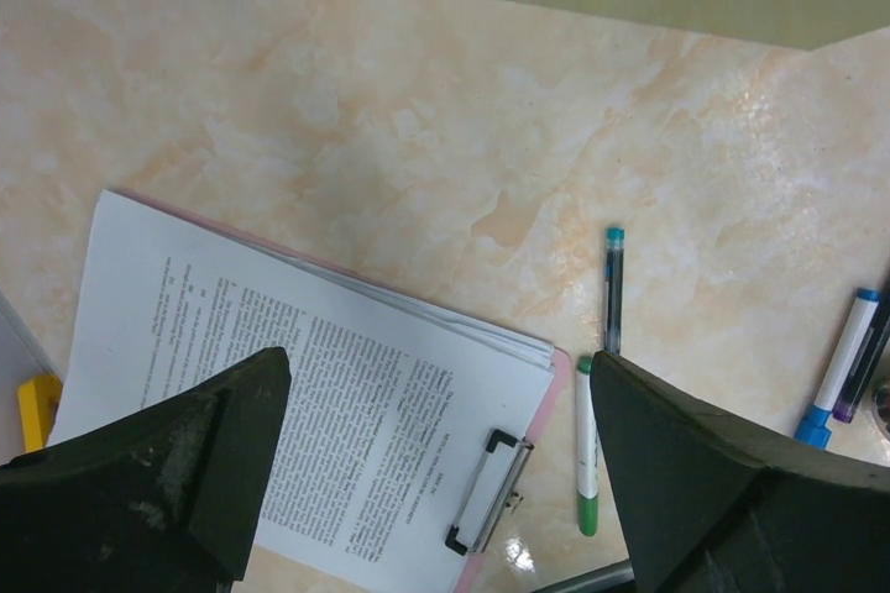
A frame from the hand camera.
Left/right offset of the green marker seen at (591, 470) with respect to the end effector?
9.9 cm right
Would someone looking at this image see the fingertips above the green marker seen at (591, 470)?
yes
